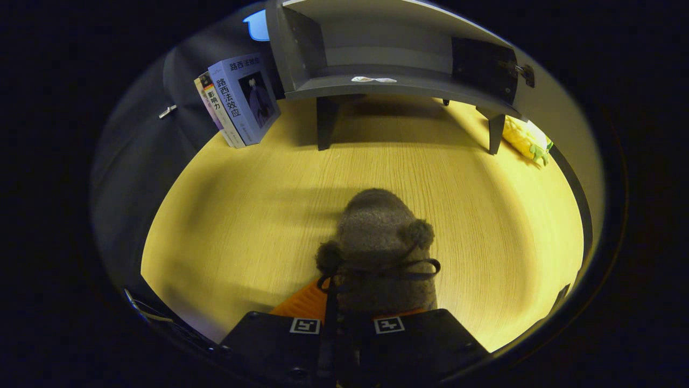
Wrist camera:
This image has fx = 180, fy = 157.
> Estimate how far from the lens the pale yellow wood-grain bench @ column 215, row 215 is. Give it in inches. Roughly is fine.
approximately 9 in
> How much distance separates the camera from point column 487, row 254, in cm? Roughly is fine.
approximately 16 cm
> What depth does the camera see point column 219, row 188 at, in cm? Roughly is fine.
approximately 25 cm
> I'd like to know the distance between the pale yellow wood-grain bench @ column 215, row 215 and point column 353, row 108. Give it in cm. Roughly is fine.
approximately 38 cm
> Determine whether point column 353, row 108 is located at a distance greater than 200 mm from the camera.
yep
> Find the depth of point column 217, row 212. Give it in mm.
approximately 221 mm
